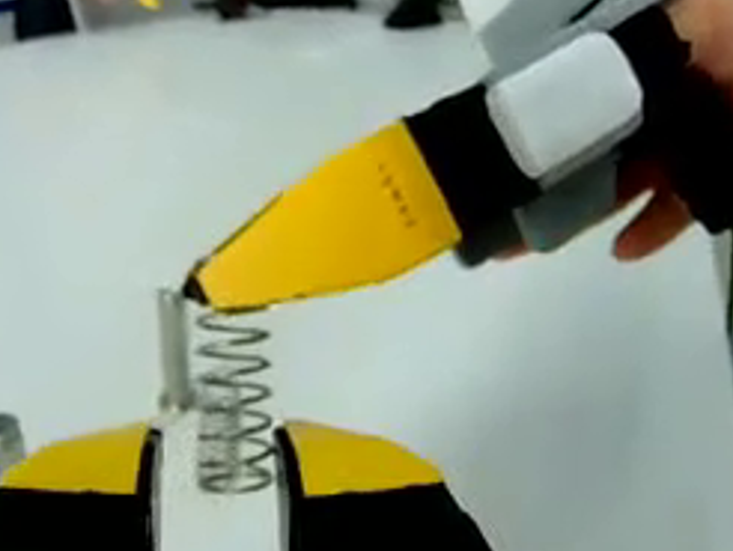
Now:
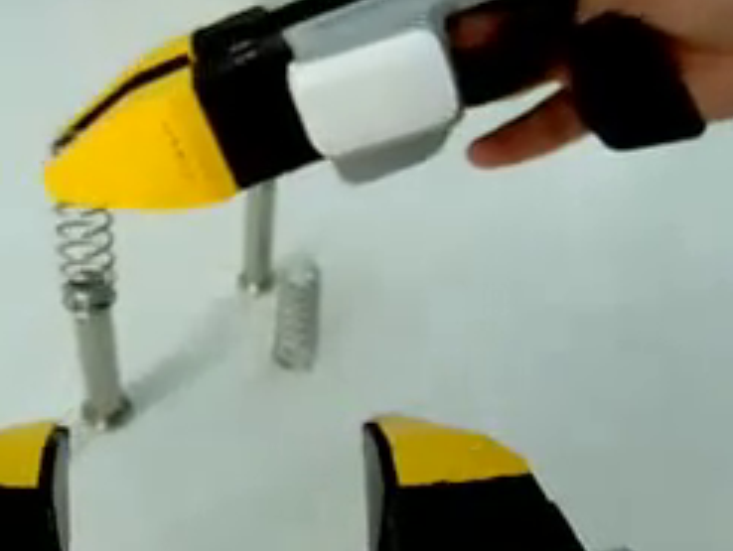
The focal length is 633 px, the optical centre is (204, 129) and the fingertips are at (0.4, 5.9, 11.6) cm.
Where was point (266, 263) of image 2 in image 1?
[186, 383]
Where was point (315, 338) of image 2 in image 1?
[247, 458]
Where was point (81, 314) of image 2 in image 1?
out of view
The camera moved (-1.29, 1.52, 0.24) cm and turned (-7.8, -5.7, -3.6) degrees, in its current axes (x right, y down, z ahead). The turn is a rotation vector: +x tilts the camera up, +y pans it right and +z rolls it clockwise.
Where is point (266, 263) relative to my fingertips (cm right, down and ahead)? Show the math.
In image 1: (186, 383)
Lens distortion: too large to triangulate
Estimated depth ≈ 25.7 cm
Right of the camera ≈ 2.6 cm
Down from the camera ≈ 5.6 cm
From the fingertips = (right, down, depth) - fingertips = (2.6, 5.6, 25.7) - (0.4, 5.9, 11.6) = (2.2, -0.3, 14.1) cm
Is that point where the fingertips would close? no
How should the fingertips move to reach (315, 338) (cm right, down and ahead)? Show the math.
In image 1: (247, 458)
Lens distortion: too large to triangulate
Estimated depth ≈ 22.9 cm
Right of the camera ≈ 4.2 cm
Down from the camera ≈ 8.0 cm
From the fingertips = (right, down, depth) - fingertips = (4.2, 8.0, 22.9) - (0.4, 5.9, 11.6) = (3.8, 2.1, 11.3) cm
Is that point where the fingertips would close? no
